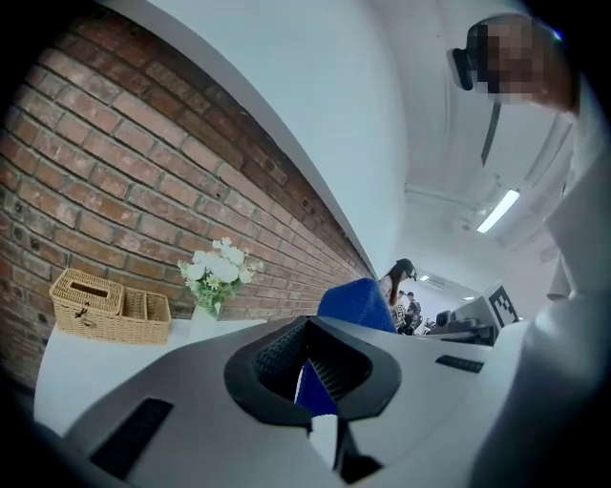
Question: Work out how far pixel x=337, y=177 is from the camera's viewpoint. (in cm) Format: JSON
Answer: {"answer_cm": 55}

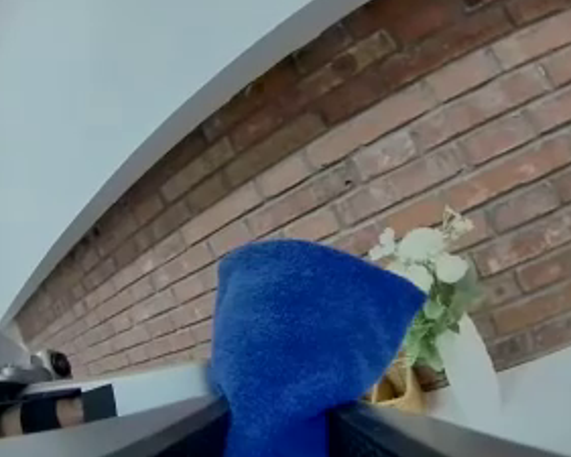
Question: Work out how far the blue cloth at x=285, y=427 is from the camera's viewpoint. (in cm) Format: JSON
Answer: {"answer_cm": 9}

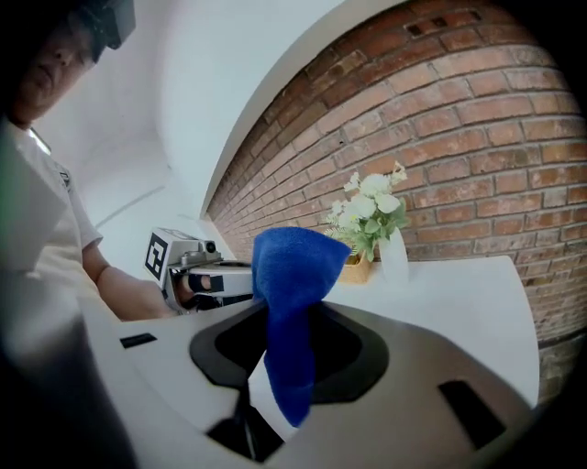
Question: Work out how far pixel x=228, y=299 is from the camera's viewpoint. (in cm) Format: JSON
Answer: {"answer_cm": 17}

